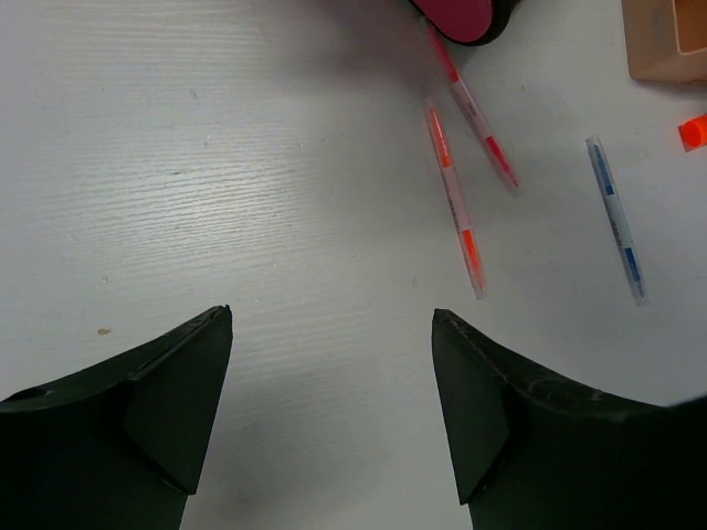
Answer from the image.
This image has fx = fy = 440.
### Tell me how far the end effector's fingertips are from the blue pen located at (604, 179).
approx. 33.1 cm

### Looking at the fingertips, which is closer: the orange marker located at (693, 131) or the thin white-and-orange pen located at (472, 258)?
the thin white-and-orange pen

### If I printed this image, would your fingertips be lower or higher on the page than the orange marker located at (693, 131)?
lower

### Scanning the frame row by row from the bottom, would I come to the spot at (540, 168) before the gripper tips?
no

